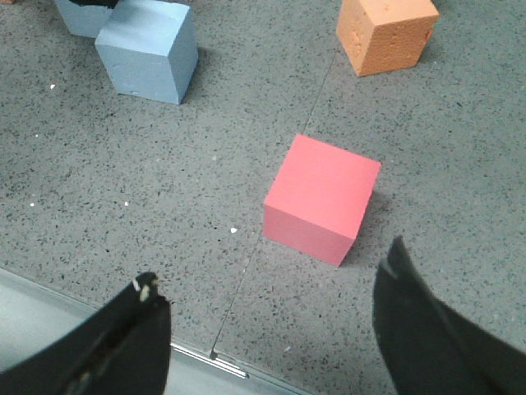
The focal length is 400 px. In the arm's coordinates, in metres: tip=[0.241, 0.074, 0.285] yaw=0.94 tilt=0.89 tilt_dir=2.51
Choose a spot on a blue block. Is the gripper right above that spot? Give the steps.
Blue block: at (145, 44)
Spot straight below the gripper: (272, 371)
Offset right in the picture: about -0.093 m
Offset up in the picture: about 0.231 m
Picture right, in the arm's axes = (cos(yaw), sin(yaw)) = (cos(0.94), sin(0.94)) = (0.590, 0.808)
Picture up, in the arm's axes = (-sin(yaw), cos(yaw)) = (-0.808, 0.590)
Move = offset right * picture right + offset up * picture up = -0.093 * (0.590, 0.808) + 0.231 * (-0.808, 0.590) = (-0.242, 0.061) m
Target = tip + move = (0.241, 0.074) + (-0.242, 0.061) = (-0.001, 0.135) m
Length of the move = sqrt((-0.242)^2 + 0.061^2) = 0.250 m
Lined up (within 0.02 m)? 0.250 >= 0.02, so no
